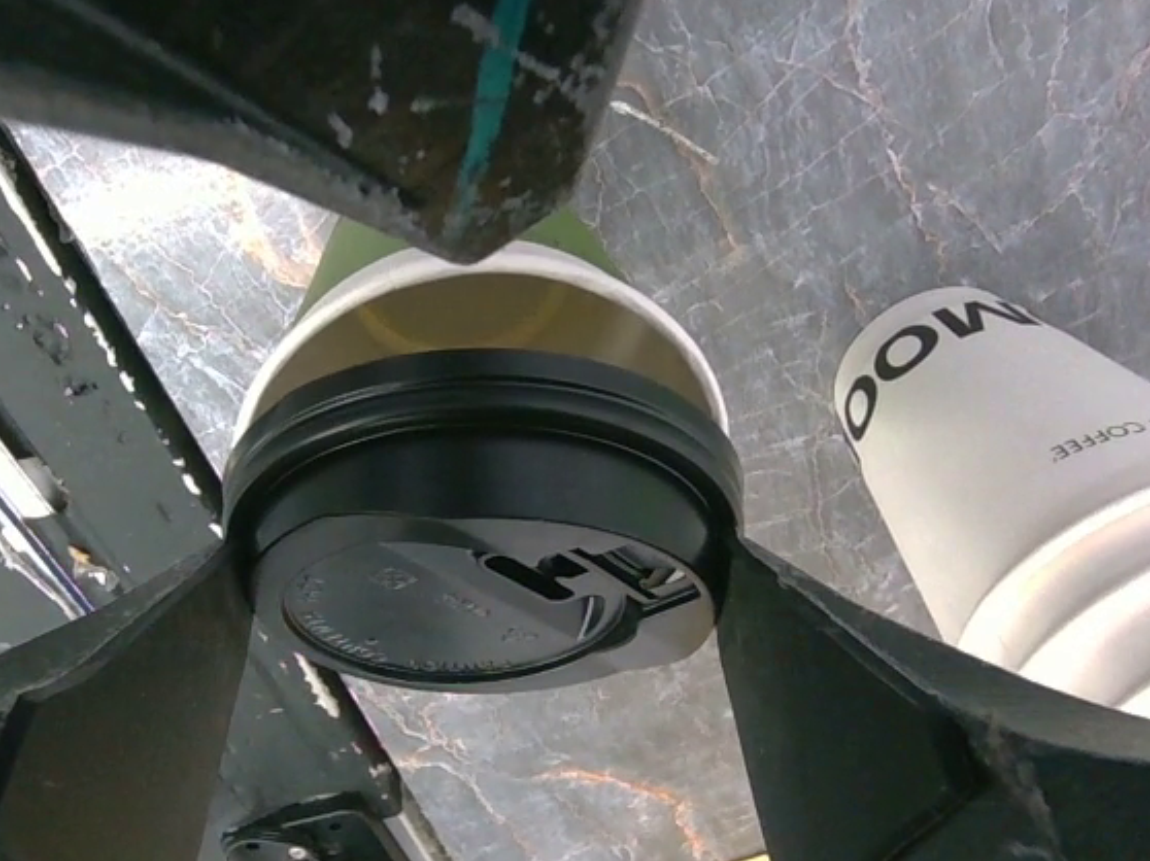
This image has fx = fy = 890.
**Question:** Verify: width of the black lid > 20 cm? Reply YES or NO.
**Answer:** NO

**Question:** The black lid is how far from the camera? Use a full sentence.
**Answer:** From the lens, the black lid is about 11.9 cm away.

